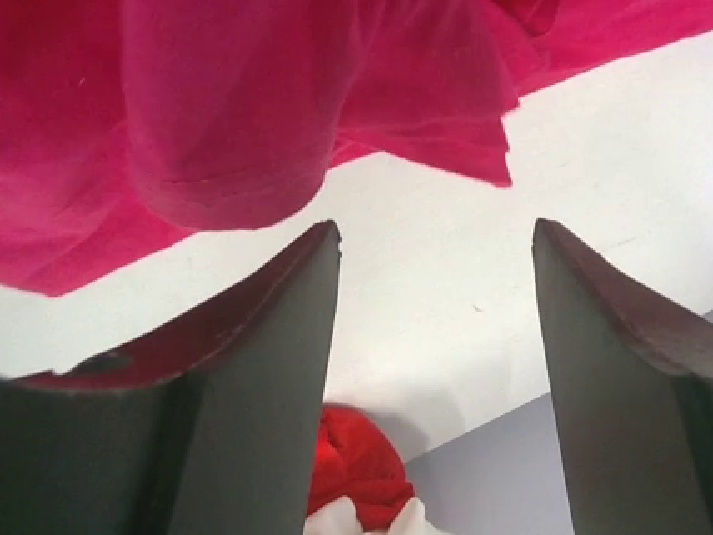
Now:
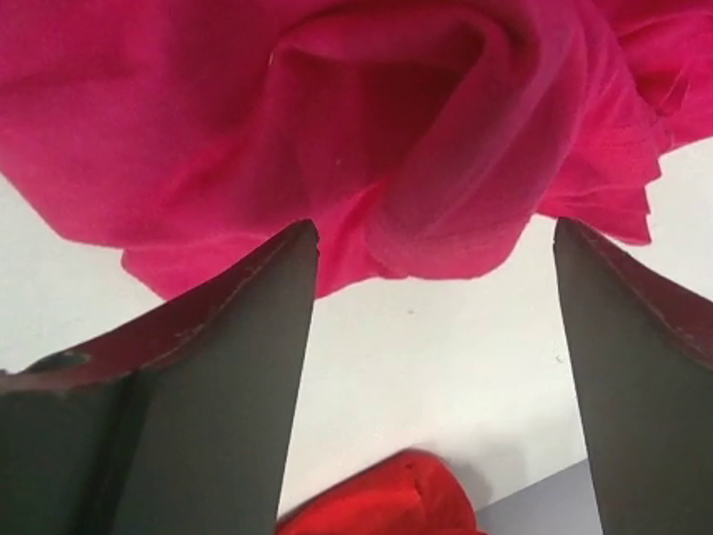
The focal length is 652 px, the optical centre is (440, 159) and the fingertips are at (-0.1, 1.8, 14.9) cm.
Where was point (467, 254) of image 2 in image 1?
[240, 200]
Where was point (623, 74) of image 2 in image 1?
out of view
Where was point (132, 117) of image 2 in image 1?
out of view
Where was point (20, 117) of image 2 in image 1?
out of view
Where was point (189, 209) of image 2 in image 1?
out of view
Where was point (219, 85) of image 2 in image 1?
out of view
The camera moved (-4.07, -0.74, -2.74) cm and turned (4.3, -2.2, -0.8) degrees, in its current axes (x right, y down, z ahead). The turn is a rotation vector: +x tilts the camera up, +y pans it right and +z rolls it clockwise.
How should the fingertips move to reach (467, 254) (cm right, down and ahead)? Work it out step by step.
Same point in image 1: (240, 200)
Lens distortion: small
Without the rotation = (240, 200) rotated by (-4.3, 2.2, 0.8) degrees = (265, 246)
Disparity in x = 265 - 467 = -202 px
Pixels from centre = 265 - 440 = -175 px
Depth = (focal length * move right - pixels from centre * move ahead) / disparity = (652 * (-4.07) - (-175) * (-2.74)) / (-202) = (-2653.64 - 479.5) / (-202) = -3133.14 / (-202) = 15.5 cm
Right of the camera = (x - centre x) * depth / focal length = (467 - 440) * 15.5 / 652 = 0.6 cm
Down from the camera = (y - centre y) * depth / focal length = (254 - 159) * 15.5 / 652 = 2.3 cm
From the fingertips = (right, down, depth) - fingertips = (0.6, 2.3, 15.5) - (-0.1, 1.8, 14.9) = (0.7, 0.5, 0.6) cm
If I closed now, would that point be between the fingertips? yes
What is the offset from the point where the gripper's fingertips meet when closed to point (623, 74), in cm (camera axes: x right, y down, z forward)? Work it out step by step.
Same point in image 1: out of view, so can't triangulate
Depth by eye: about 17.0 cm
Right of the camera = (x - centre x) * depth / focal length = (623 - 440) * 17.0 / 652 = 4.8 cm
Down from the camera = (y - centre y) * depth / focal length = (74 - 159) * 17.0 / 652 = -2.2 cm
From the fingertips = (right, down, depth) - fingertips = (4.8, -2.2, 17.0) - (-0.1, 1.8, 14.9) = (4.9, -4.0, 2.1) cm
If I closed now, would that point be between the fingertips? no
